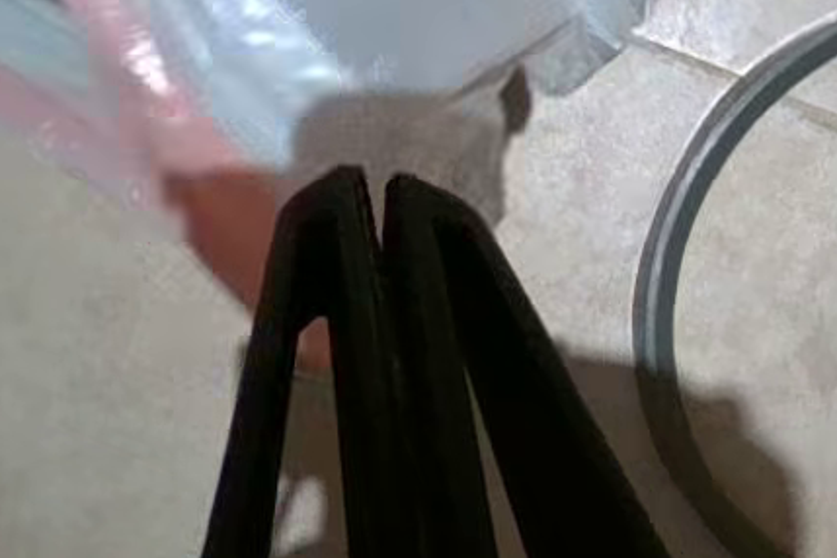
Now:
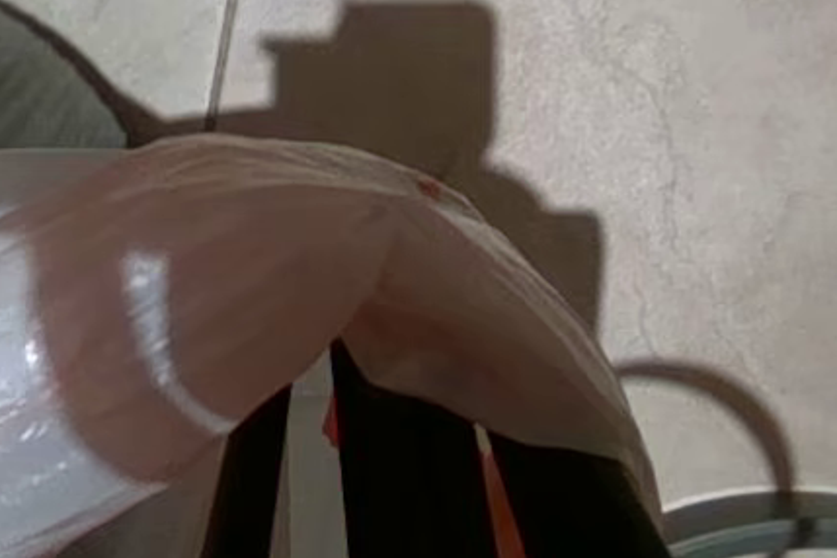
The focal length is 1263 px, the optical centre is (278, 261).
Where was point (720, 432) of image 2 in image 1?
out of view
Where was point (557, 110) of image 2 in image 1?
out of view
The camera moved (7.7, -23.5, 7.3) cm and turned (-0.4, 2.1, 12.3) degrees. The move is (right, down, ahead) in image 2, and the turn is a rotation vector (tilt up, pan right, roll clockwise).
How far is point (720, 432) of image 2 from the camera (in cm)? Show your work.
In image 1: out of view, so can't triangulate
Estimated depth ≈ 39.5 cm
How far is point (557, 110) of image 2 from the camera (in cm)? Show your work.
In image 1: out of view, so can't triangulate
Estimated depth ≈ 39.3 cm
